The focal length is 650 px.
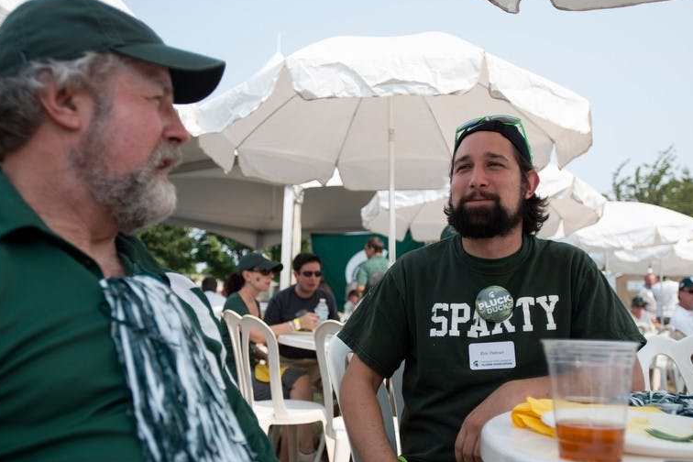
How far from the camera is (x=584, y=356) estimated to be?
3.38ft

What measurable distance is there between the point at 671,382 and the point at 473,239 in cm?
1030

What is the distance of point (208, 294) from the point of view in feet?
38.5

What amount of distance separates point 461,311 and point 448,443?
406 millimetres

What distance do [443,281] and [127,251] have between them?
105 centimetres

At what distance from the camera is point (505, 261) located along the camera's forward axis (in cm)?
211

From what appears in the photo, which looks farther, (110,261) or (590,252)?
(590,252)

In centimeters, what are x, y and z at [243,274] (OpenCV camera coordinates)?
(-92, 39, 578)

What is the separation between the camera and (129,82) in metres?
1.33

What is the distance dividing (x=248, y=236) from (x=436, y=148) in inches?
418

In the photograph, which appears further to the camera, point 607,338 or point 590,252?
point 590,252

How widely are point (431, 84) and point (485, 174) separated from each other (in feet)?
6.00

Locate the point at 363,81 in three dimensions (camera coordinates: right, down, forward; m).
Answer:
(0.11, -0.93, 4.08)

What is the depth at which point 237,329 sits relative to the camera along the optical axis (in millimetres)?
4674

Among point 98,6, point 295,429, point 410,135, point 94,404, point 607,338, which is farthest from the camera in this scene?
point 410,135

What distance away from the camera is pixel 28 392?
96cm

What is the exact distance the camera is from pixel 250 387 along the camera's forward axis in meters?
4.38

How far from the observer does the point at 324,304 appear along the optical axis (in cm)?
602

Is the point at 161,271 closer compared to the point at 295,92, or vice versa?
the point at 161,271

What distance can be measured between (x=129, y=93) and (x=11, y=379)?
631 mm

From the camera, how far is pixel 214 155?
5544mm

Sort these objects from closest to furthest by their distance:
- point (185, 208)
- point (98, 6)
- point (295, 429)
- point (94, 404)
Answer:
point (94, 404) → point (98, 6) → point (295, 429) → point (185, 208)

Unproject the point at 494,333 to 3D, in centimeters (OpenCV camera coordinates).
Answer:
(46, 32, 199)
